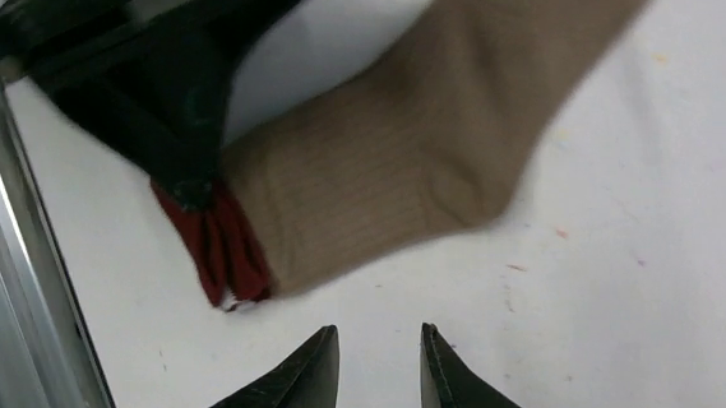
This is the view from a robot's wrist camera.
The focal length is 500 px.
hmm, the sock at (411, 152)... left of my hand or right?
Right
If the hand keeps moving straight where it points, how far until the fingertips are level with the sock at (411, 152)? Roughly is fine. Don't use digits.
One hundred twenty-one millimetres
